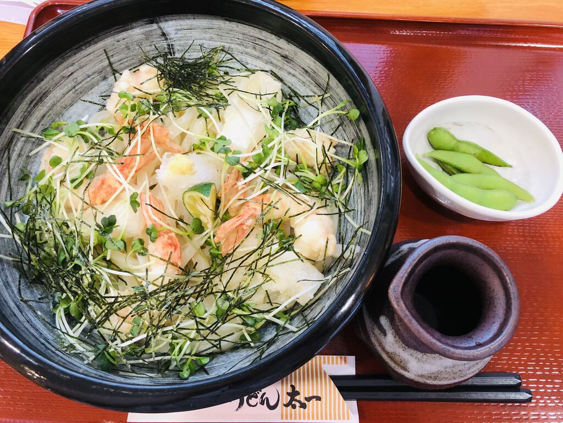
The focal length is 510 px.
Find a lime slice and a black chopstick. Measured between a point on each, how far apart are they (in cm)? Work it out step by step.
Lime slice: pixel (201, 202), depth ~ 27.6 cm
Black chopstick: pixel (454, 394), depth ~ 29.5 cm
Offset across the image ~ 18.3 cm
Depth offset = 29.5 - 27.6 = 1.9 cm
Total distance = sqrt(offset across the image**2 + depth offset**2) = sqrt(18.3**2 + 1.9**2) = 18.4 cm
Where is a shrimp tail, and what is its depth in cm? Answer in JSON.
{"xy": [239, 224], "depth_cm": 27.5}
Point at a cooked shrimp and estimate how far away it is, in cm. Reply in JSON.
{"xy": [282, 209], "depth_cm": 28.2}
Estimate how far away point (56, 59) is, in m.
0.300
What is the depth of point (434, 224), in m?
0.344
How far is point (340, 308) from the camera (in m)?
0.236
